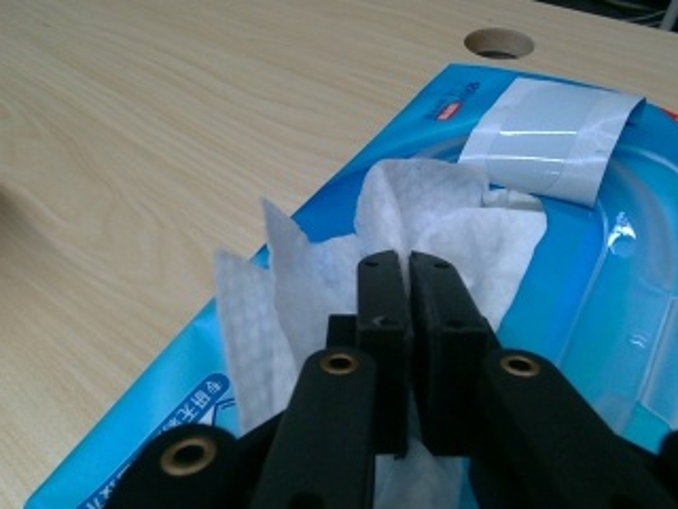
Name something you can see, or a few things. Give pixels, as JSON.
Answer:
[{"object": "white wipe", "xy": [405, 238]}]

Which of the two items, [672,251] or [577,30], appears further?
[577,30]

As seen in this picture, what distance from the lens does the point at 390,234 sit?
0.366ft

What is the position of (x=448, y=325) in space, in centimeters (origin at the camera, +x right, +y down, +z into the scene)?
(1.8, 1.1, 7.3)

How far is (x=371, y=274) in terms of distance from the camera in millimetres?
93

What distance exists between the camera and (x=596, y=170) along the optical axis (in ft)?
0.407

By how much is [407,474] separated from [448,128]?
11.4cm

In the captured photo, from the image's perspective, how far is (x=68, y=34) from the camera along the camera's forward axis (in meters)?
0.383

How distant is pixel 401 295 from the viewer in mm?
85

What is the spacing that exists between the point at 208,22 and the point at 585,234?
0.362 m

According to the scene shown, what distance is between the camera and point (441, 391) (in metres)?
0.074

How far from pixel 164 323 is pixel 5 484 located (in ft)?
0.232

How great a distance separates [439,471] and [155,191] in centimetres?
21.2

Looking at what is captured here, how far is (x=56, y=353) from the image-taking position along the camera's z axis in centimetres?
18.5

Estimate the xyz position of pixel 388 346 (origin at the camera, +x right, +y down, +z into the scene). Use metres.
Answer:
(0.008, 0.015, 0.075)

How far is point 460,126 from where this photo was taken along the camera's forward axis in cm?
15.4

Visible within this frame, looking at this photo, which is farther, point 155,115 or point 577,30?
point 577,30

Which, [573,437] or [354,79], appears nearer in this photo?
[573,437]
